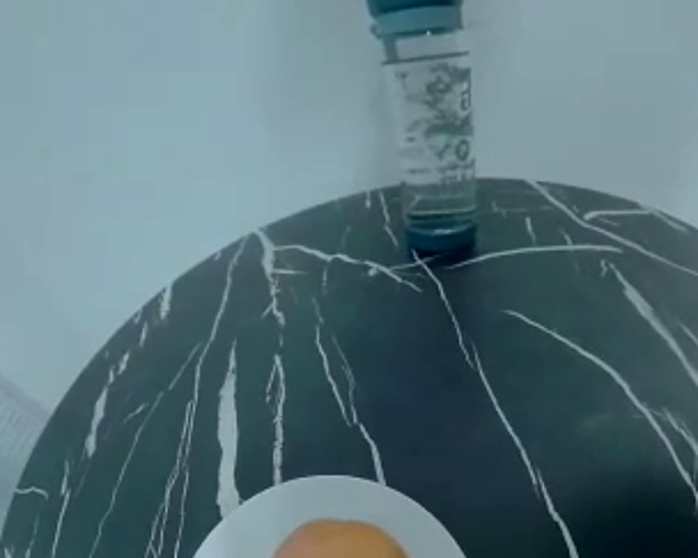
(1) Check whether the distance from the camera to the point at (256,276) is below 200 mm. True or false?
Solution: False.
(2) Check if the point at (485,409) is closer to camera than the point at (577,184). True or false?
Solution: True.
(3) 120 mm — is the point at (242,405) closer than that to the camera? True or false?
Solution: False.
(4) Find the depth of the point at (536,552). Use millimetres.
Solution: The point at (536,552) sits about 116 mm away.
(5) how much further back is the point at (97,487) compared to the point at (99,524)
Use millimetres.
Solution: Approximately 27 mm.
(6) Give the 3D distance separating the point at (536,552) and the point at (99,524). Use millimetres.
Solution: The distance is about 284 mm.
